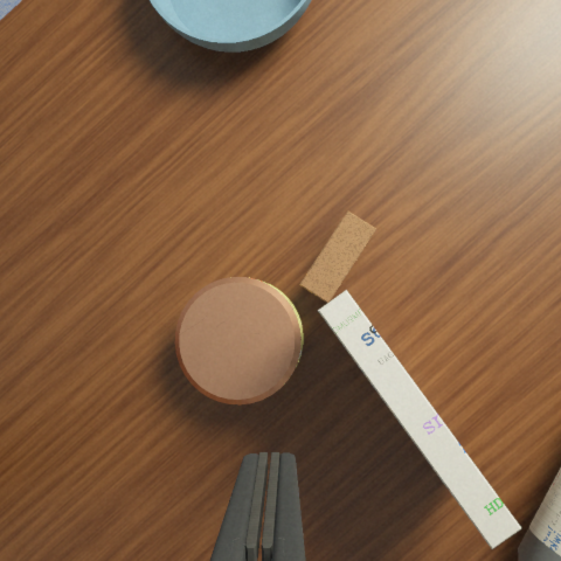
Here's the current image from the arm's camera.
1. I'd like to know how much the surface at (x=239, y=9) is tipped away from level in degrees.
0 deg
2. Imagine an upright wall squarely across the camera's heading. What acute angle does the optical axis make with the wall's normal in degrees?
84 deg
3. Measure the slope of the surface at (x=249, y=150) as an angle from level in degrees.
0 deg
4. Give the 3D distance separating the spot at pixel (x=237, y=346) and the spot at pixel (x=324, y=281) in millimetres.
72 mm
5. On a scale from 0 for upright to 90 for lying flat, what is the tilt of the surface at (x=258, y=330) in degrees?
90 deg
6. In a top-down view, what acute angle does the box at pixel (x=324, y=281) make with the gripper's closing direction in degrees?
56 deg
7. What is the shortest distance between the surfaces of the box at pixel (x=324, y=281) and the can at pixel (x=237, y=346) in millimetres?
13 mm
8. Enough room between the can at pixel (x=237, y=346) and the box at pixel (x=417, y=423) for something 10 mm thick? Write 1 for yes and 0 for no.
1
